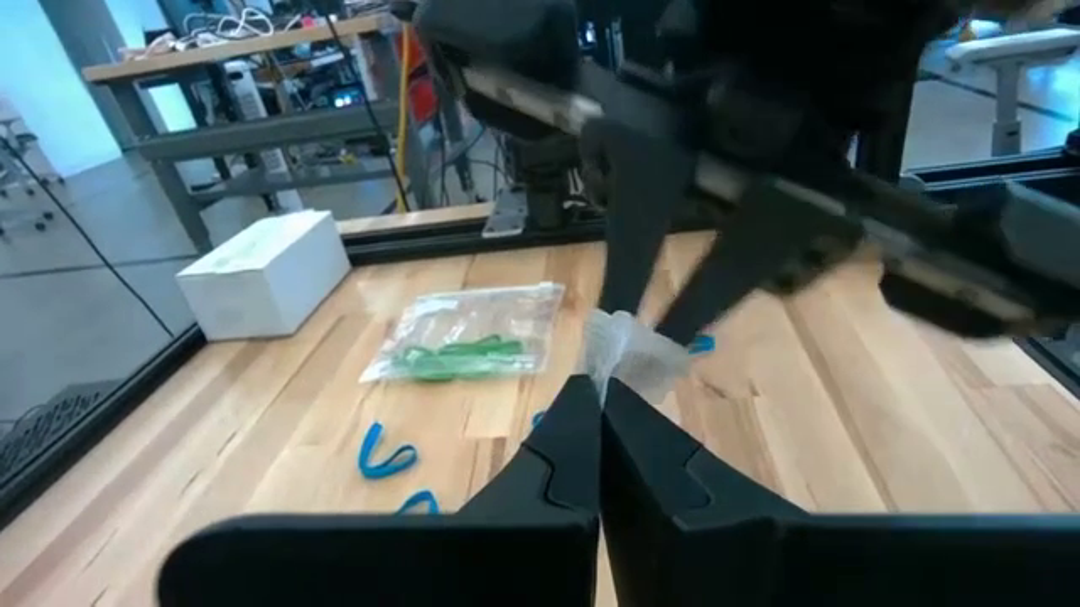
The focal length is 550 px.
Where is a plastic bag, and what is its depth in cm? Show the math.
Location: (469, 334)
Edges: (385, 342), (551, 326)
Span in the image = √((551 - 385)² + (342 - 326)²) = 167 px
Physical span ≈ 16.3 cm
Distance = focal length · physical span / span in the image = 550 · 16.3 / 167 = 53.7 cm
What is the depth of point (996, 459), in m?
0.31
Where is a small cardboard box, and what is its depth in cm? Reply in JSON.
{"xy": [260, 280], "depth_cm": 53.9}
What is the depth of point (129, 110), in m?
2.25
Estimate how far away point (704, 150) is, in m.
0.15
